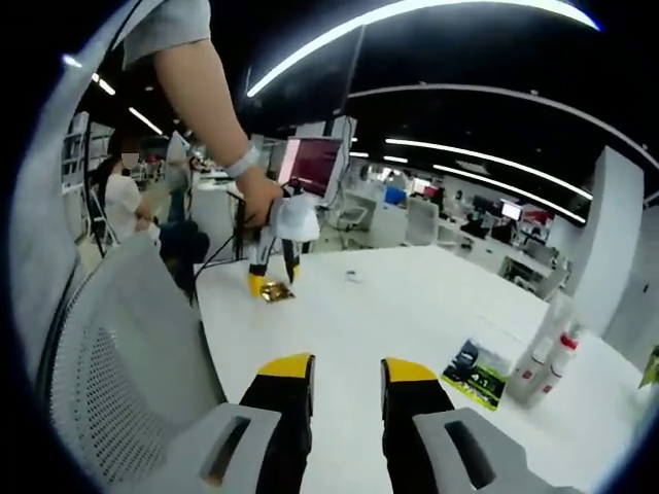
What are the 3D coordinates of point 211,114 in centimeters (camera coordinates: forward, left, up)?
(23.7, 20.4, 22.3)

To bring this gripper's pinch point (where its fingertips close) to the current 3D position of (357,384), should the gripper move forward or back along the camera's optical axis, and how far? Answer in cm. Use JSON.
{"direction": "forward", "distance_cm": 12.4}

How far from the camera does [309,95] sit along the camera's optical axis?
60.7cm

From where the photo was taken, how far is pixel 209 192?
1.347 metres

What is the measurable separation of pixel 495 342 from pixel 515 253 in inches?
98.01

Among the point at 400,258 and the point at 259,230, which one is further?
the point at 400,258

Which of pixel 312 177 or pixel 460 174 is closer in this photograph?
pixel 312 177

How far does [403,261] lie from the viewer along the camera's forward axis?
0.761 meters

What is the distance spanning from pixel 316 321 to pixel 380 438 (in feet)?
0.737

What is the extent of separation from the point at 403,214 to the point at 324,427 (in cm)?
260.4

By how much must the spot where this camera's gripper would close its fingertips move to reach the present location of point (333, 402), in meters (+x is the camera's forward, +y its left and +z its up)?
(0.090, 0.023, -0.117)

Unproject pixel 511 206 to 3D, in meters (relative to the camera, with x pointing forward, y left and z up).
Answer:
(3.735, -3.785, 1.168)

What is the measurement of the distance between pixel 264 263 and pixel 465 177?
19.708ft

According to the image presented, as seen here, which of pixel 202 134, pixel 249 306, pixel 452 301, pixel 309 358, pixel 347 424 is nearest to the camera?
pixel 309 358

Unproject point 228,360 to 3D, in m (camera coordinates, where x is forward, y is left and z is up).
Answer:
(0.234, 0.151, -0.135)

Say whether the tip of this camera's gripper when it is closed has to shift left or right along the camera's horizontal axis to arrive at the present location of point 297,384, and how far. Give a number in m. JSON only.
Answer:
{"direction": "left", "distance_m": 0.030}

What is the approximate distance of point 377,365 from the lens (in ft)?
0.950

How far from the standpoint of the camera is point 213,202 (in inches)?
54.79

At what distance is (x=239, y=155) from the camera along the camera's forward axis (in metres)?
0.293

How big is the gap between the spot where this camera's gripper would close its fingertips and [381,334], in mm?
253

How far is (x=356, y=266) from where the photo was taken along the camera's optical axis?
2.084ft

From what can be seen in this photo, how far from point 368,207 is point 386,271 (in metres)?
2.680

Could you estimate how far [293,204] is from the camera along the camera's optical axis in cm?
30.0

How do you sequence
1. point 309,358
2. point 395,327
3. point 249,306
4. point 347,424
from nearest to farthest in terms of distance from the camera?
point 309,358 < point 347,424 < point 249,306 < point 395,327

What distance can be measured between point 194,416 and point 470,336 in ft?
1.642

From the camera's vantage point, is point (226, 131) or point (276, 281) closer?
point (226, 131)

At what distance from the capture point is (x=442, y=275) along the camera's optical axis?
727mm
